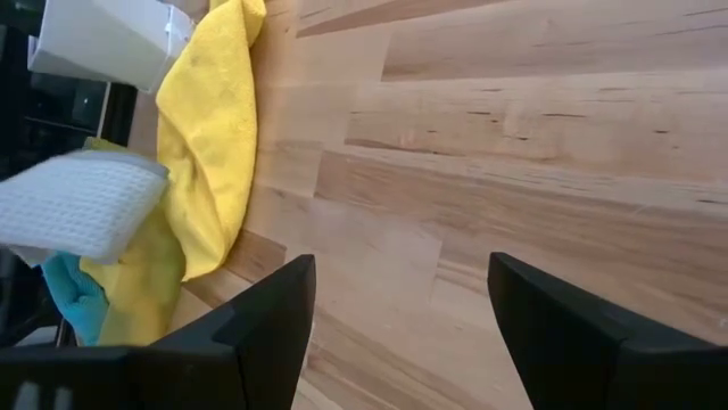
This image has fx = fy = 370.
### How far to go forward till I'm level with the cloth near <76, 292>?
222 millimeters

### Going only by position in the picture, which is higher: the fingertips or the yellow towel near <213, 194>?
the yellow towel near <213, 194>

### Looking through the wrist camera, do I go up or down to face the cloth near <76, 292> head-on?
down

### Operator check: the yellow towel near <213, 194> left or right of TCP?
left

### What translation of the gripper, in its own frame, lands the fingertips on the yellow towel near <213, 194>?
left 155 millimeters / down 52 millimeters / forward 226 millimeters

